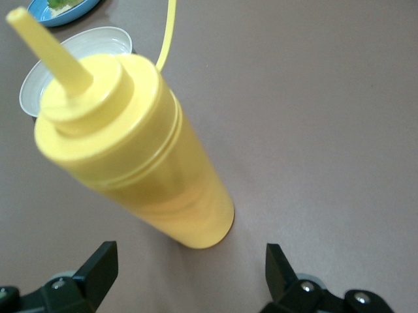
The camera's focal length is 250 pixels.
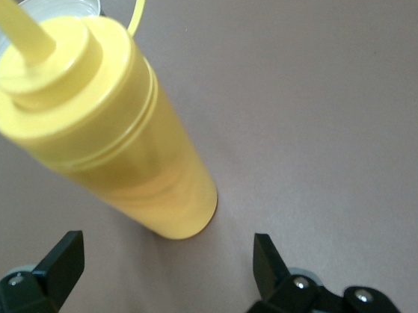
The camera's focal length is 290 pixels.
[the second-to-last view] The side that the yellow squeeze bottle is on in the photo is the left.
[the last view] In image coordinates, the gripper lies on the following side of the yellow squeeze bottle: right.
